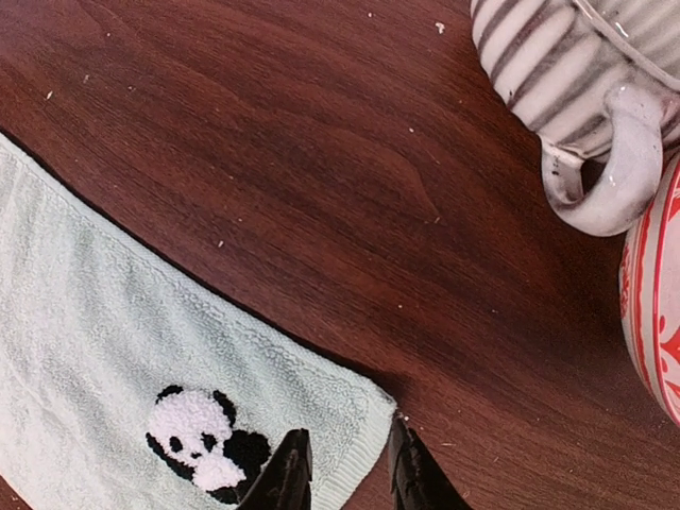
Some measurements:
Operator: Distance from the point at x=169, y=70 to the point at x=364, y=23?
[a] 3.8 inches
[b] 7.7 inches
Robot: a
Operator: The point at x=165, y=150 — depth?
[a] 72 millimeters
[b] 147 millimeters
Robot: b
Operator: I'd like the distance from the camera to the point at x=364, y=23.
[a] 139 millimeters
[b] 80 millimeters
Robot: a
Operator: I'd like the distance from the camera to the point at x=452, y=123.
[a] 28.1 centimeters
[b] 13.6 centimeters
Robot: b
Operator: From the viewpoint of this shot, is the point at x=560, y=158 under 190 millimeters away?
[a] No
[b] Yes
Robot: b
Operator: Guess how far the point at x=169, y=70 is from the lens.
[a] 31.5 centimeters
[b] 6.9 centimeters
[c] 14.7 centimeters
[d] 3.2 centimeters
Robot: c
